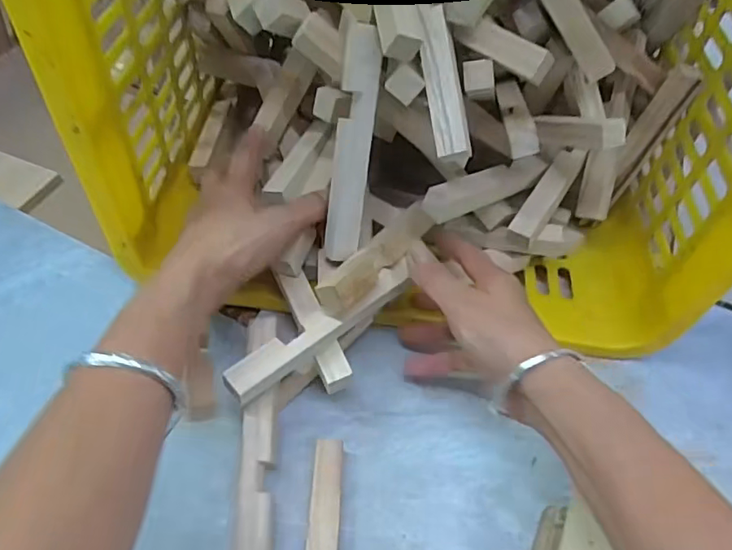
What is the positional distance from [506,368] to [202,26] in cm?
33.8

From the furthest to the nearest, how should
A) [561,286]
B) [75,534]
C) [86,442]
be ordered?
[561,286] → [86,442] → [75,534]

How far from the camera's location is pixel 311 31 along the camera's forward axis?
13.97 inches

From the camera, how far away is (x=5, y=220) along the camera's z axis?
1.553ft

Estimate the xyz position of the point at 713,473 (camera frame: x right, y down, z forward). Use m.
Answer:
(0.242, 0.138, 0.389)

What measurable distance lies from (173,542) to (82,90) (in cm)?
26.7

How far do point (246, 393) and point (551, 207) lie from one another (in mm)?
266

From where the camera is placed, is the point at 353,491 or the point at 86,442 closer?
the point at 86,442

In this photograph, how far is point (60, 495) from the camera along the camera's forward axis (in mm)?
205

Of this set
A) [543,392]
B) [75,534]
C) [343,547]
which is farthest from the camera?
[343,547]

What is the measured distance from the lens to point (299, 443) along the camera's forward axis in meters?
0.375

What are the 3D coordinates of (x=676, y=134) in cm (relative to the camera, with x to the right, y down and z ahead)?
(23.6, -10.7, 42.5)

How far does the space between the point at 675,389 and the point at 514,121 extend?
23.8 centimetres

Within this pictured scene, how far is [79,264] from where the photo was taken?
17.82 inches

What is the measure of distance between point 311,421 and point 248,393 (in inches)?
2.76

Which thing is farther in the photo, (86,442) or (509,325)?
(509,325)

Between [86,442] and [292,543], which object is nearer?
[86,442]

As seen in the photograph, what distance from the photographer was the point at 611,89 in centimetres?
44.6

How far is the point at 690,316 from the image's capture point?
0.383 meters

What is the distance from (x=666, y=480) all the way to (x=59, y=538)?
0.242 metres

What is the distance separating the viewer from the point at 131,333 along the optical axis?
27.7 centimetres

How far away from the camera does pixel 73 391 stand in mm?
248

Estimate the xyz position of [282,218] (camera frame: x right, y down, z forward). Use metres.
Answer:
(-0.053, -0.036, 0.357)
